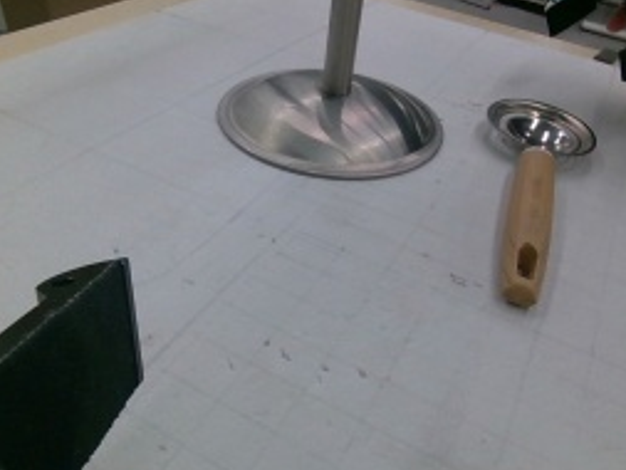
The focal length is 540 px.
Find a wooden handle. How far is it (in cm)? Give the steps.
Pixel: (528, 218)
Edge pixels: (505, 224), (549, 229)
Size in pixels = √((549 - 505)² + (229 - 224)²) = 44 px
Real size ≈ 2.2 cm
Depth = focal length × real size / size in pixels = 540 × 2.2 / 44 = 27.0 cm
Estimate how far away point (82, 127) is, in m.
0.318
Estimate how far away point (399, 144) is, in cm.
33.7
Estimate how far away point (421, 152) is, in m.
0.338
